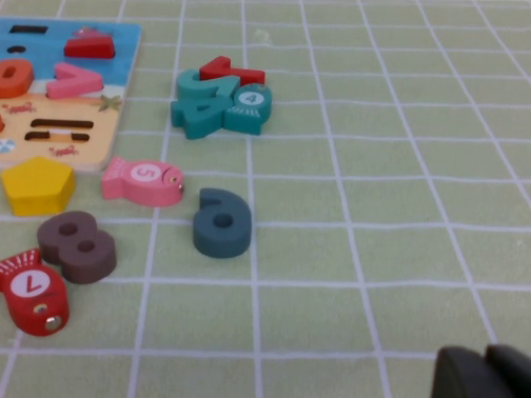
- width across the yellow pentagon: 42mm
